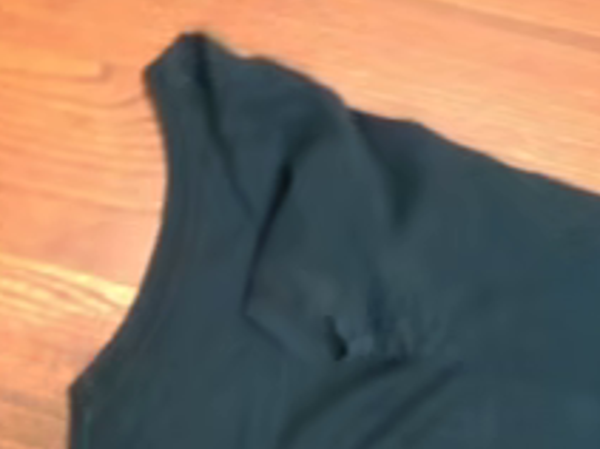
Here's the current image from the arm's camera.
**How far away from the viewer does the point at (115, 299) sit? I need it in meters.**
Approximately 0.501 m.

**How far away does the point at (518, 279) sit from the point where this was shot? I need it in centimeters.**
Approximately 54.1 cm.

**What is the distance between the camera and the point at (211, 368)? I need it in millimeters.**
Approximately 501 mm.

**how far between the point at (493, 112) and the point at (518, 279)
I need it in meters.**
Approximately 0.101 m.

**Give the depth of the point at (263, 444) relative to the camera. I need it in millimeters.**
Approximately 496 mm.

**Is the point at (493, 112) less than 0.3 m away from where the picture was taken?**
No.

